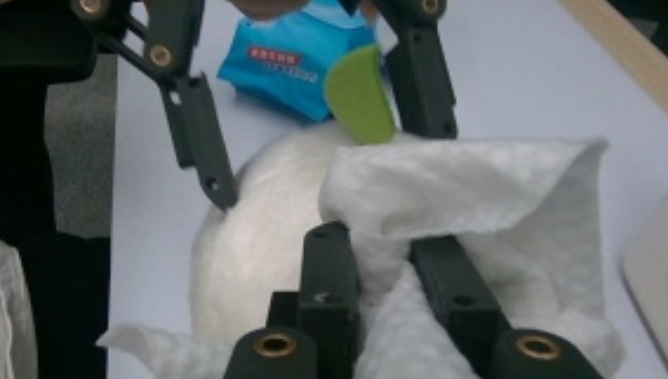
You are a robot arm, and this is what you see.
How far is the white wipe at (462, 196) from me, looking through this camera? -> 4.4 inches
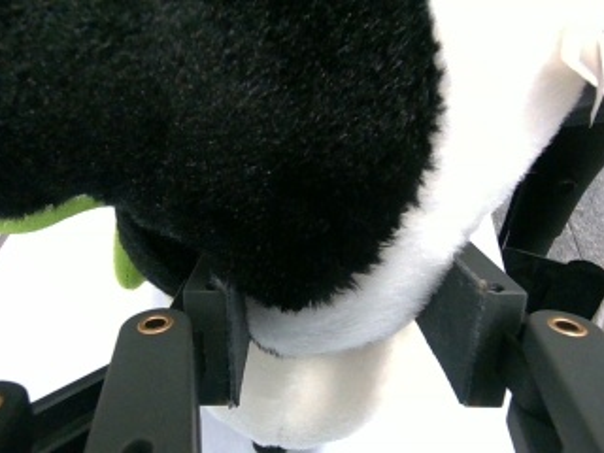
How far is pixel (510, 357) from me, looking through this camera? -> 2.9 inches
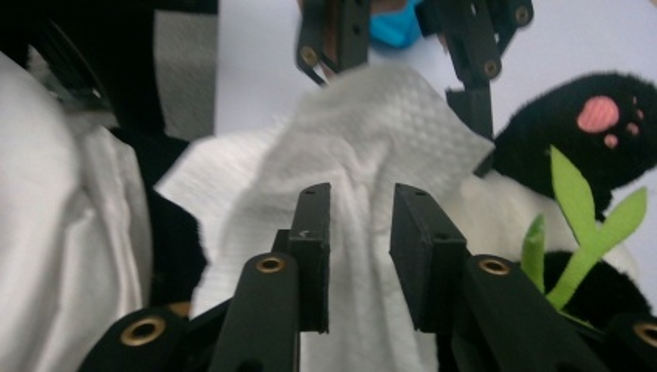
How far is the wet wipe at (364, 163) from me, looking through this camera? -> 4.6 inches
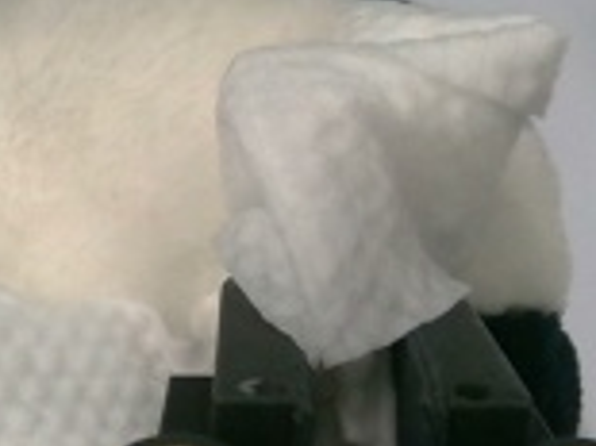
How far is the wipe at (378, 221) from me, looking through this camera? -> 3.3 inches
